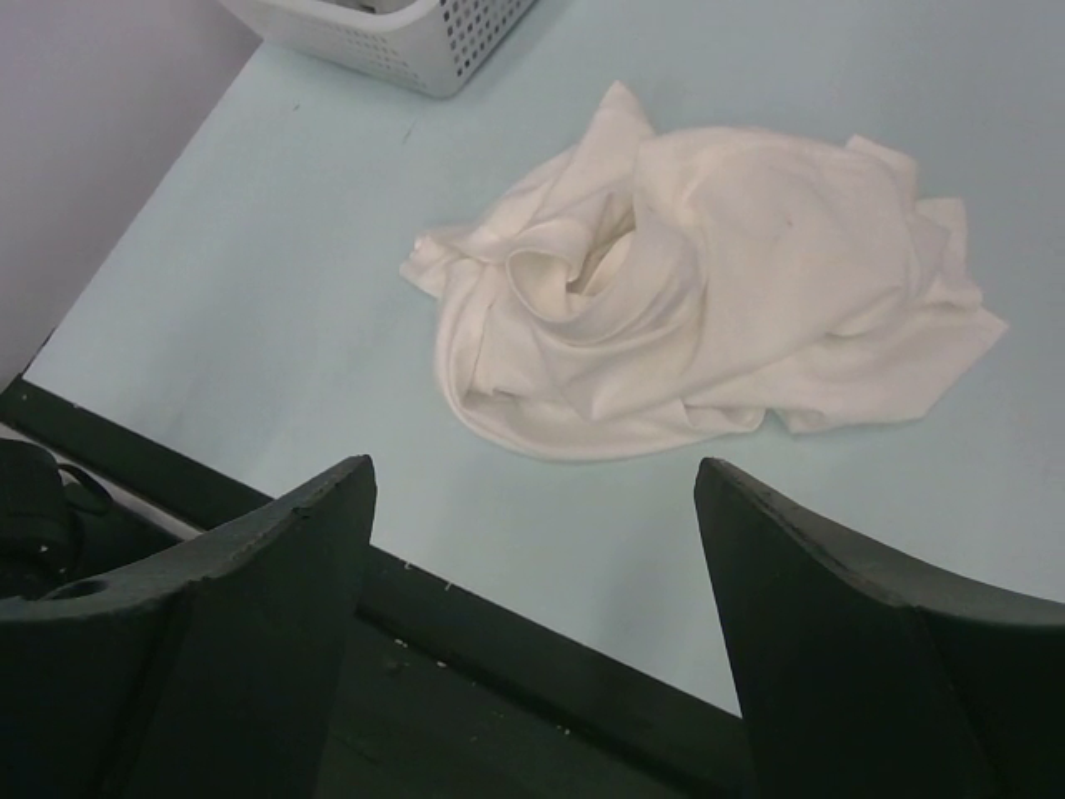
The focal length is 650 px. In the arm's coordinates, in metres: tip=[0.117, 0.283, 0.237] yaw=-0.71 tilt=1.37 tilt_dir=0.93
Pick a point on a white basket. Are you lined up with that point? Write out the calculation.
White basket: pixel (426, 49)
Spot straight below the gripper: (675, 620)
Offset right in the image ≈ -0.136 m
Offset up in the image ≈ 0.405 m
Image right, in the arm's axes = (cos(yaw), sin(yaw)) = (cos(-0.71), sin(-0.71)) = (0.758, -0.652)
Image up, in the arm's axes = (-sin(yaw), cos(yaw)) = (0.652, 0.758)
Move = offset right × image right + offset up × image up = -0.136 × (0.758, -0.652) + 0.405 × (0.652, 0.758) = (0.161, 0.396) m
New position = tip + move = (0.117, 0.283) + (0.161, 0.396) = (0.278, 0.679) m
Length of the move = √(0.161² + 0.396²) = 0.427 m
Lined up (within 0.02 m)? 0.427 ≥ 0.02, so no
